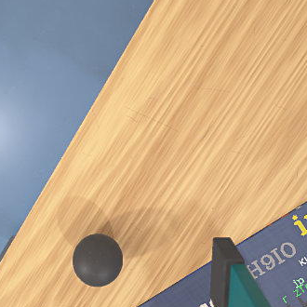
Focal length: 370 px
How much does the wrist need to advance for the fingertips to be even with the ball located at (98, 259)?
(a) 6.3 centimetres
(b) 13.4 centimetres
b

